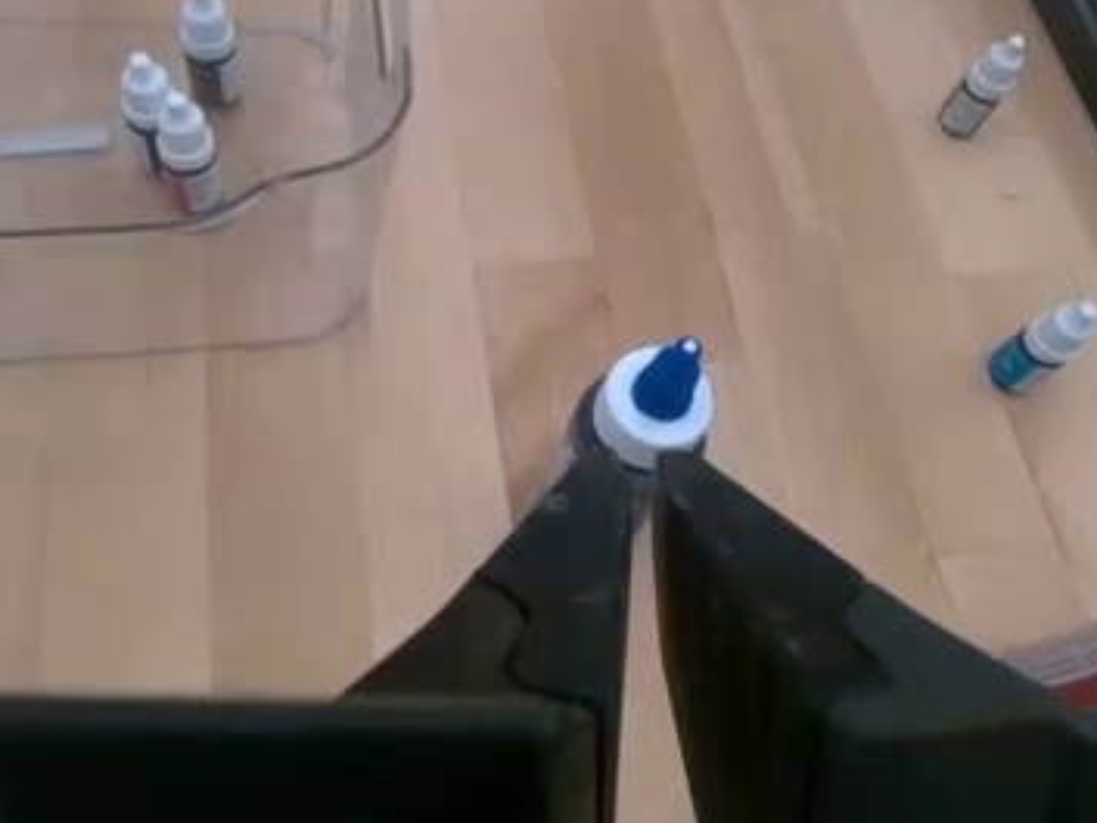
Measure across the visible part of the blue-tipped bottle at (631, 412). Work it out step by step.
Actual size ≈ 3.6 cm
Endpoints: (574, 427), (713, 392)
Apparent size = √((713 - 574)² + (427 - 392)²) = 143 px
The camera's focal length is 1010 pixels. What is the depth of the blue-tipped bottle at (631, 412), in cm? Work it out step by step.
Depth = focal length · actual size / apparent size = 1010 · 3.6 / 143 = 25.4 cm
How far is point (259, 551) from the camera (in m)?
0.30
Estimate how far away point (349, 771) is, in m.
0.04
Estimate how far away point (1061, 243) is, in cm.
40.4
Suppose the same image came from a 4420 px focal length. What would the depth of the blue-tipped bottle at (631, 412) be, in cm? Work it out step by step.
Depth = focal length · actual size / apparent size = 4420 · 3.6 / 143 = 111.3 cm
